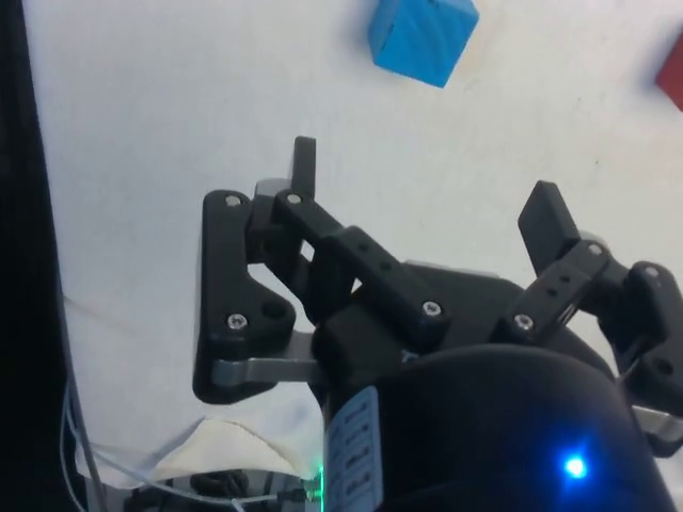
what depth is pixel (212, 427) at
(Unit: inches) Digits only. Answer: 28.4
Find the depth of pixel (537, 168). (Unit: inches) Digits only. Answer: 20.4
How far from the camera would you say pixel (467, 86) is, in inches? Digits only. Answer: 18.6
